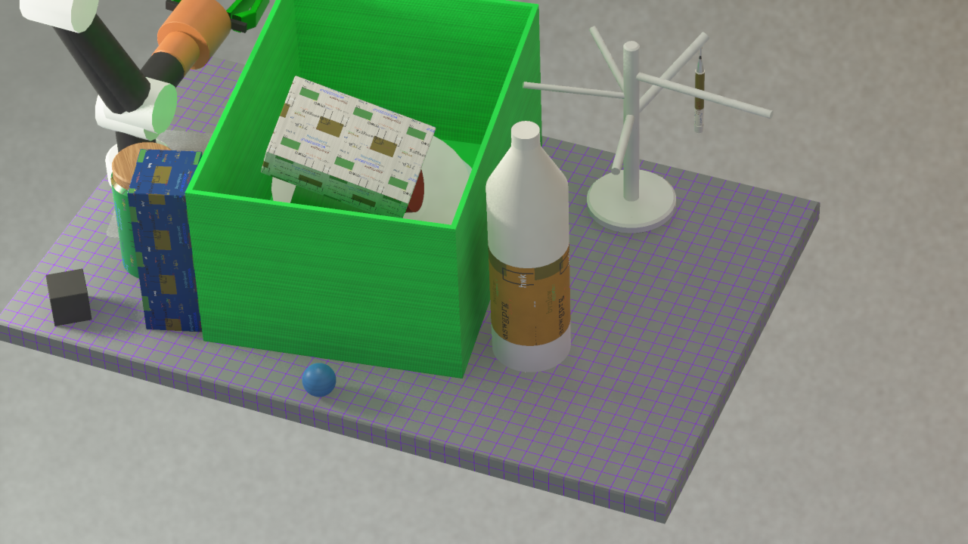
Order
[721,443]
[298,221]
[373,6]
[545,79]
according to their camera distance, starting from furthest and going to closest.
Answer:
[545,79] > [721,443] > [373,6] > [298,221]

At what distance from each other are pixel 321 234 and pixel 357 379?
0.627 feet

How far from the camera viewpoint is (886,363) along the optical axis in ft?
14.521

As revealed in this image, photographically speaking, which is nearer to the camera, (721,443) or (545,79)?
(721,443)

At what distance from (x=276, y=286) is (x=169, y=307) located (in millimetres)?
146

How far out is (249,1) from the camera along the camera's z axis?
3.830 metres

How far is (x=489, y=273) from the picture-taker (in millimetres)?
3454

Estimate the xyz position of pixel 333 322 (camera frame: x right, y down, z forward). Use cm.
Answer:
(-16.5, 5.5, 348.9)

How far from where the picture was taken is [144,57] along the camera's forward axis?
16.379 feet

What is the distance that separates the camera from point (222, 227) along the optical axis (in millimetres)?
3432

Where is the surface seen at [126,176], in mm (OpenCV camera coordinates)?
(-399, -107, 3542)

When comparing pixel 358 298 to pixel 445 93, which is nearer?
pixel 358 298

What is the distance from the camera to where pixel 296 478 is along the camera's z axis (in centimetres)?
429.5

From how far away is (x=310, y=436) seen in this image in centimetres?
435.4

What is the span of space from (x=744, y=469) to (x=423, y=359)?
2.980ft

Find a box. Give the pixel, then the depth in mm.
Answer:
[347,149], 3415 mm

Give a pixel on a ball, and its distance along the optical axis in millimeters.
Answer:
(319, 379), 3460 millimeters

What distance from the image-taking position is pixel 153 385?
14.561 feet

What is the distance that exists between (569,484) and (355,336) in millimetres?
302
